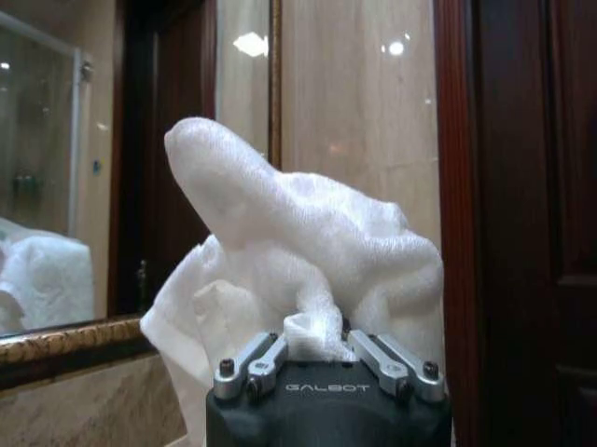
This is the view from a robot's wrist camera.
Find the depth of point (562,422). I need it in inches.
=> Around 23.5 inches
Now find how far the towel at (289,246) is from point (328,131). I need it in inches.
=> Around 26.1 inches
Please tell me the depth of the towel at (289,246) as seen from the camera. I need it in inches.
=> Around 8.3 inches
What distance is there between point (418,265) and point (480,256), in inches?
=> Around 19.5 inches
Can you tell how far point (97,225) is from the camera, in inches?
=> Around 60.5 inches
